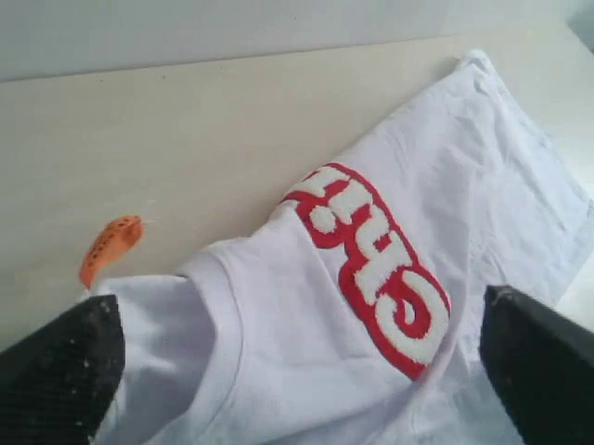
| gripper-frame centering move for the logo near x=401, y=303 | right by 7.0cm / down by 10.2cm |
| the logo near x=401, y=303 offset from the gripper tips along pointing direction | 16.6cm |
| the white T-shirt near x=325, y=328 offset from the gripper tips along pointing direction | 12.7cm |
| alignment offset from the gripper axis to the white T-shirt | right by 1.6cm / down by 9.4cm |
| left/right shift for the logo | right by 7.0cm |
